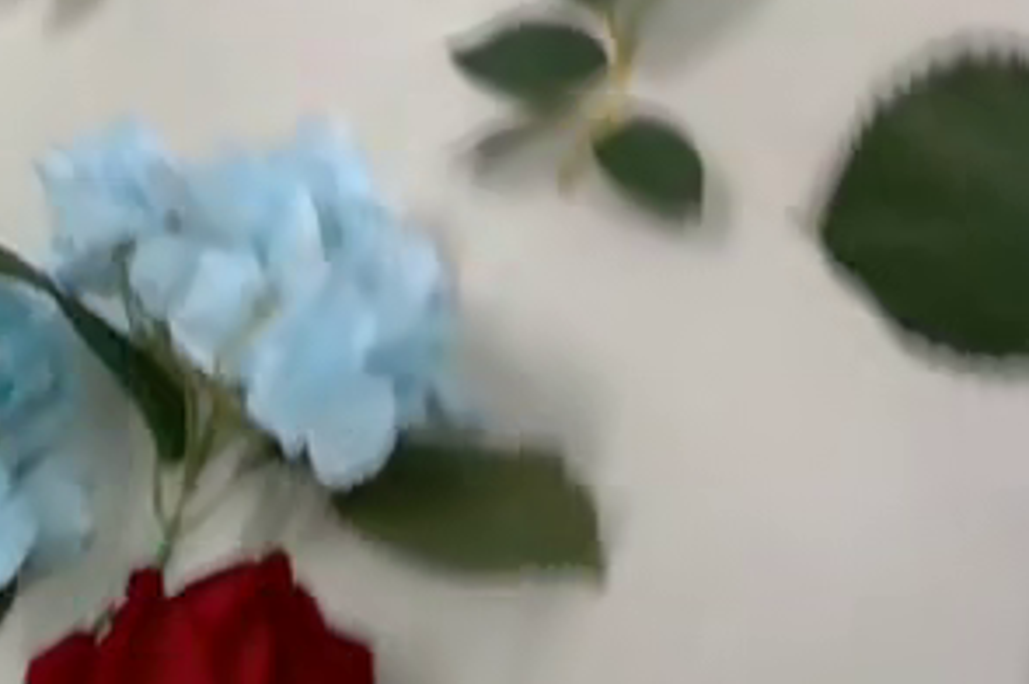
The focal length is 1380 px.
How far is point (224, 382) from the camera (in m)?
0.39
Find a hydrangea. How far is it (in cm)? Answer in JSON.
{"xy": [298, 277], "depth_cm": 36.0}
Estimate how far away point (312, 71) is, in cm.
51.0
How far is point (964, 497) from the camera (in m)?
0.36
